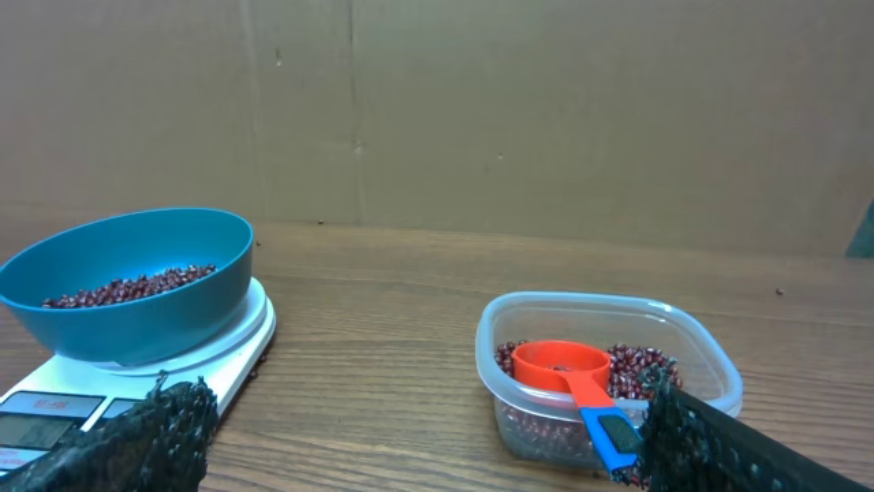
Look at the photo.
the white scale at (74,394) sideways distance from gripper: 26 centimeters to the left.
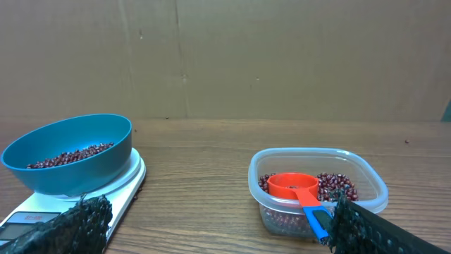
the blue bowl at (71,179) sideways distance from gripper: 19 centimeters to the left.
